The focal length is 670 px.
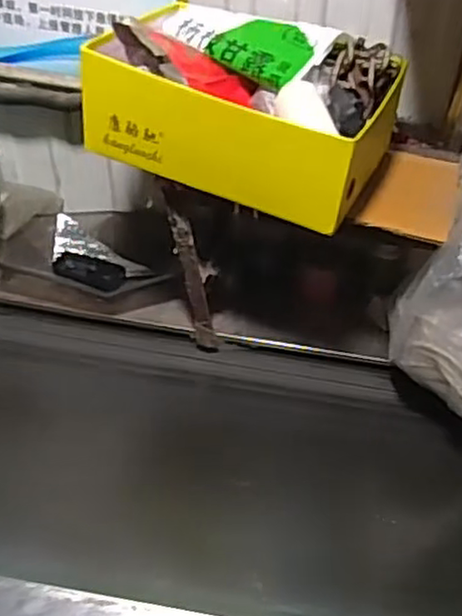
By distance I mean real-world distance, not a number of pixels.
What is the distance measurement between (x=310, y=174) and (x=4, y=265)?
0.546 meters

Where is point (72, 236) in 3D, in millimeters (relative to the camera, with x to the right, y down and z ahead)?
(-264, -116, 1177)

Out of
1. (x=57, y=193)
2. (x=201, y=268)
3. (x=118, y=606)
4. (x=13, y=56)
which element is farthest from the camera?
(x=57, y=193)

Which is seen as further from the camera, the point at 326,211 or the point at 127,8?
the point at 127,8

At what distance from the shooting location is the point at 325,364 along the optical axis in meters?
1.026

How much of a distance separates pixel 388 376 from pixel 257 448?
9.52 inches

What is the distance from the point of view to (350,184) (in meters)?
0.772

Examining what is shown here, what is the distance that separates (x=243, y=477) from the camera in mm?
921

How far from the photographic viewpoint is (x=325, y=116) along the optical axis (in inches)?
33.91

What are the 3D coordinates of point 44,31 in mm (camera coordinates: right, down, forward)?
(-271, -402, 1075)

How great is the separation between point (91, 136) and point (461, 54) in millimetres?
528

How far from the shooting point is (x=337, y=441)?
962 millimetres

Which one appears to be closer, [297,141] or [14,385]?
[297,141]

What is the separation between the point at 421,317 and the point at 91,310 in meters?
0.548

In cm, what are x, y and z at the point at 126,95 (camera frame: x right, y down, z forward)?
(-11.7, -23.8, 81.2)

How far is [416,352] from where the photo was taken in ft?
2.795

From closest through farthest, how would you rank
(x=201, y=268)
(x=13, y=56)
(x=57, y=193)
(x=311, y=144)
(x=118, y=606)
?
(x=118, y=606), (x=311, y=144), (x=201, y=268), (x=13, y=56), (x=57, y=193)

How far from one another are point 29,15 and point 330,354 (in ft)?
2.184

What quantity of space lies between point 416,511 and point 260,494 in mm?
220

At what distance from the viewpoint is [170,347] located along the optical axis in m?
1.082

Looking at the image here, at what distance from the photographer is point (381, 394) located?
1003 mm

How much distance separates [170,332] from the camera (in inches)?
43.54

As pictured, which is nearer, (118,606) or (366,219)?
(118,606)
